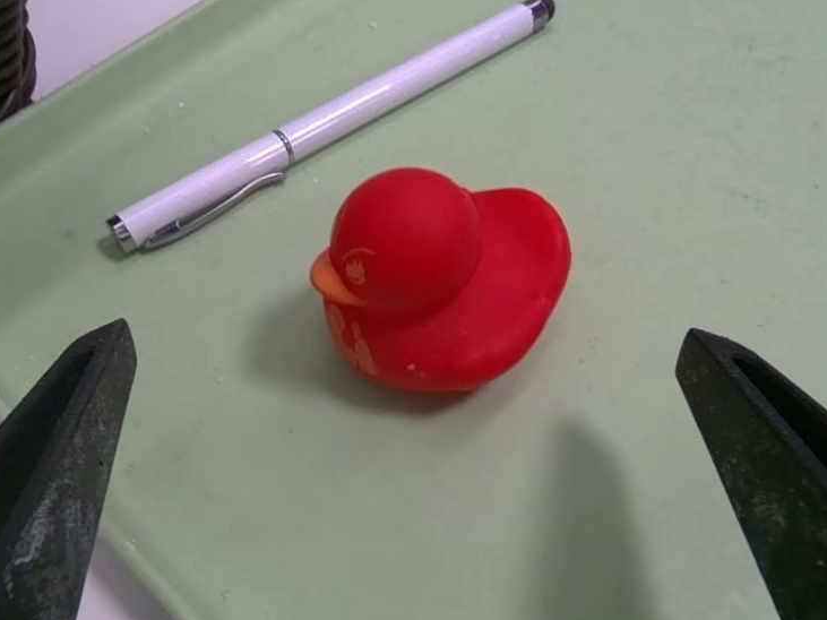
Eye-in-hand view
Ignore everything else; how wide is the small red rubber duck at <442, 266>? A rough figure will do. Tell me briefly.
Something like 5 centimeters.
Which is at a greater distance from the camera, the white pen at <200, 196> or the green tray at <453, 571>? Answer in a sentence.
I'd go with the white pen.
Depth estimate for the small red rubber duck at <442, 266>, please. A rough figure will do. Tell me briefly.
Maybe 13 centimeters.
